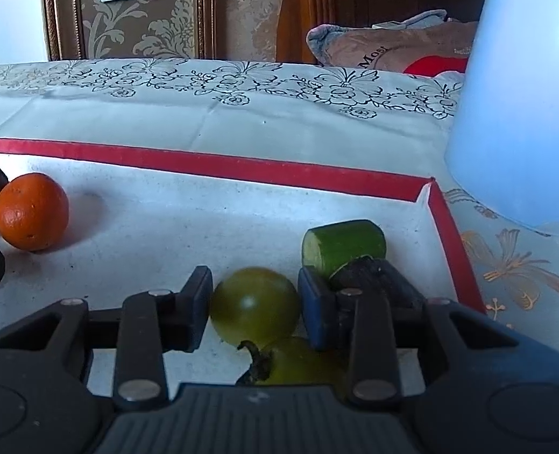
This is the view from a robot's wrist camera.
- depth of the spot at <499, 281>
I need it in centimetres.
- 19 cm
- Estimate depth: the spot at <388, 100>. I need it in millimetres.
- 391 mm
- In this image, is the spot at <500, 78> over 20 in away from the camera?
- no
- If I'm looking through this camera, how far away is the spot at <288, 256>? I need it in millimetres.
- 199 mm
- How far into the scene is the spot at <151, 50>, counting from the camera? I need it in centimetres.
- 84 cm
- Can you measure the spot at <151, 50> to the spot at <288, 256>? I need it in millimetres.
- 820 mm
